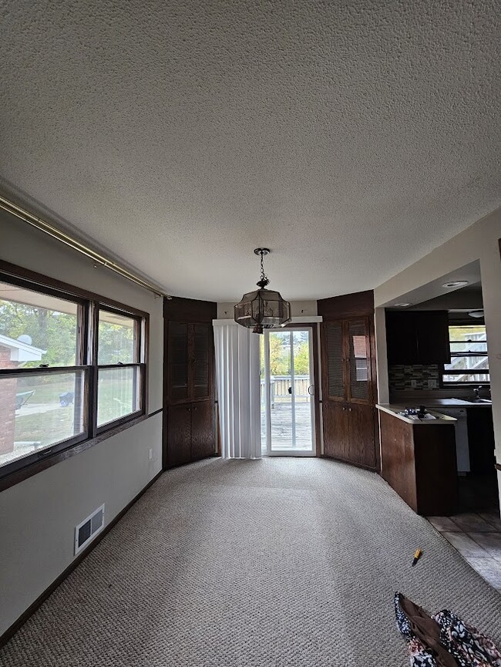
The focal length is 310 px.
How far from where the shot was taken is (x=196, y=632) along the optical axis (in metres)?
1.66

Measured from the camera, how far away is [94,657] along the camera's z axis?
1.53 meters

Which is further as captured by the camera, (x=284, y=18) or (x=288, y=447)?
(x=288, y=447)

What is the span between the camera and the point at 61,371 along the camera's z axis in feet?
7.40

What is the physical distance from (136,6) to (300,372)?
4.40 meters

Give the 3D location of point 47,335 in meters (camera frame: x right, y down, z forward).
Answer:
(-1.44, 0.01, 2.17)

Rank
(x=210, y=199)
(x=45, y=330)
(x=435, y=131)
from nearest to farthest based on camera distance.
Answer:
(x=435, y=131) < (x=210, y=199) < (x=45, y=330)

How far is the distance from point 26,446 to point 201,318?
300 centimetres

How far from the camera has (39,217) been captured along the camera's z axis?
1823mm

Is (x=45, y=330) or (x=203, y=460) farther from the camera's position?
(x=203, y=460)

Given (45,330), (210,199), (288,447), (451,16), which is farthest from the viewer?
(288,447)

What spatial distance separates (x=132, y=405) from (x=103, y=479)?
93 cm

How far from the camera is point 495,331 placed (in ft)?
6.18

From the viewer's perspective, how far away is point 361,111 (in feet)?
3.64

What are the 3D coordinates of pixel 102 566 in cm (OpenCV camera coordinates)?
(-107, 168, 221)

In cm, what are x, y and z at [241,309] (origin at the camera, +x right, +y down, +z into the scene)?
(-7, -19, 238)

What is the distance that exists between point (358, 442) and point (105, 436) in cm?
314

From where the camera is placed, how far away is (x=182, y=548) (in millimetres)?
2400

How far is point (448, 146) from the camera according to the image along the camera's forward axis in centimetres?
130

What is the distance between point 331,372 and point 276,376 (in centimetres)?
86

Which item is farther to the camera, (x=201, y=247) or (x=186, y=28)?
(x=201, y=247)

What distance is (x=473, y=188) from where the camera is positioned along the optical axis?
1.63m

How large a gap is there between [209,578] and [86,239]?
252 centimetres
